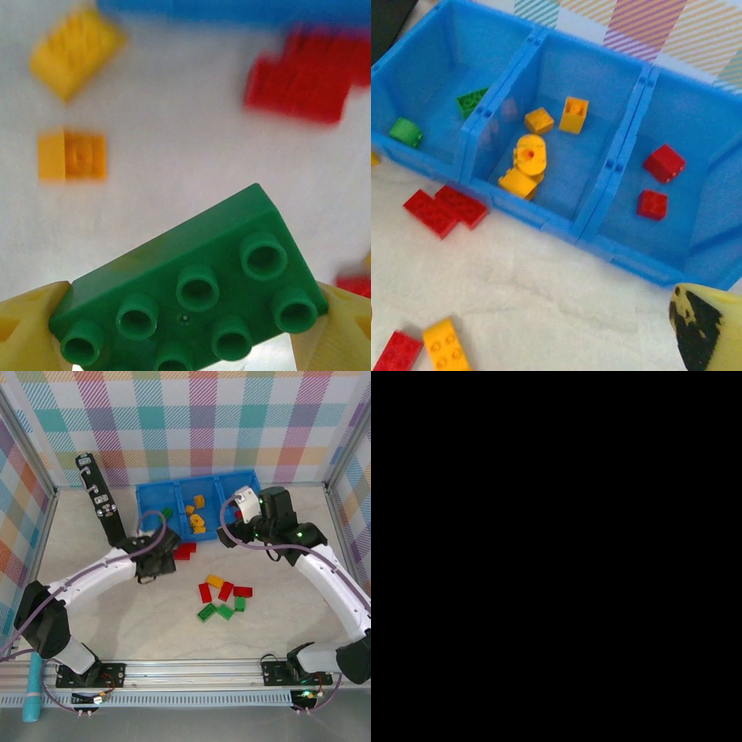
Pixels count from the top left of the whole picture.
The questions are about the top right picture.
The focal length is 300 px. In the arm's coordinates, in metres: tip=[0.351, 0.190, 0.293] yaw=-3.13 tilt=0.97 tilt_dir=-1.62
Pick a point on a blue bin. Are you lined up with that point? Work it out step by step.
Blue bin: pixel (595, 236)
Spot straight below the gripper: (498, 341)
Offset right in the picture ≈ 0.103 m
Offset up in the picture ≈ 0.100 m
Picture right, in the arm's axes = (cos(yaw), sin(yaw)) = (cos(-3.13), sin(-3.13)) = (-1.000, -0.012)
Picture up, in the arm's axes = (-sin(yaw), cos(yaw)) = (0.012, -1.000)
Move = offset right × picture right + offset up × picture up = 0.103 × (-1.000, -0.012) + 0.100 × (0.012, -1.000) = (-0.102, -0.101) m
New position = tip + move = (0.351, 0.190) + (-0.102, -0.101) = (0.249, 0.089) m
Length of the move = √((-0.102)² + (-0.101)²) = 0.144 m
Lined up (within 0.02 m)? 0.144 ≥ 0.02, so no
